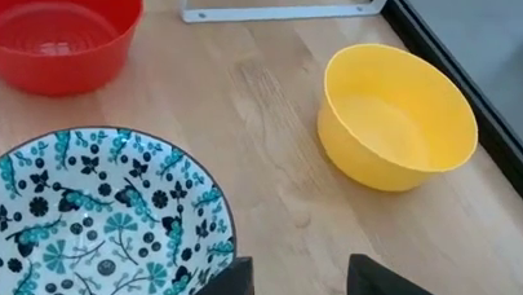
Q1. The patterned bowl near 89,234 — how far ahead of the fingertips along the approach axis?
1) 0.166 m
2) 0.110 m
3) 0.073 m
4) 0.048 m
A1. 2)

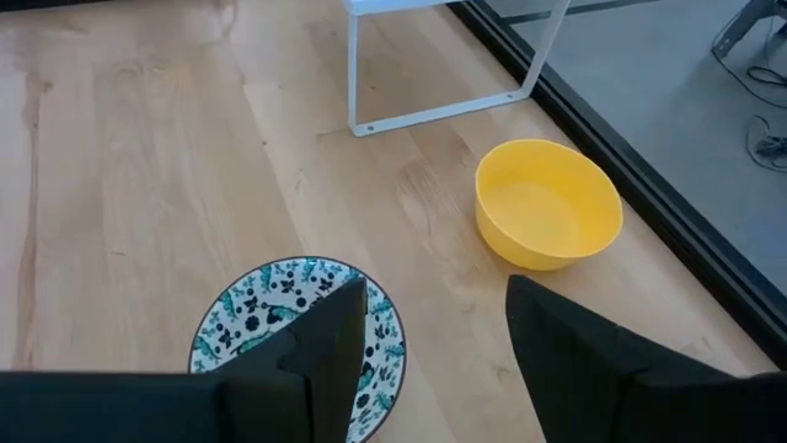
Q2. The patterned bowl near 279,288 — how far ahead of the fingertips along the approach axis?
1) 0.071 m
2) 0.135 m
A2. 2)

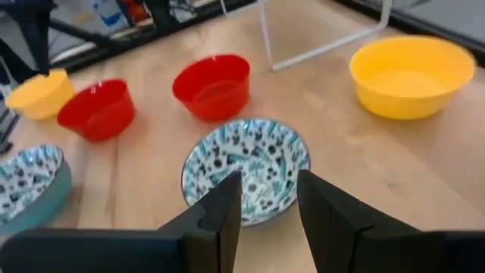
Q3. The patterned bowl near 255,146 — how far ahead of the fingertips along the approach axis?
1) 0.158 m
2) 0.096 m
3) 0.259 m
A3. 1)

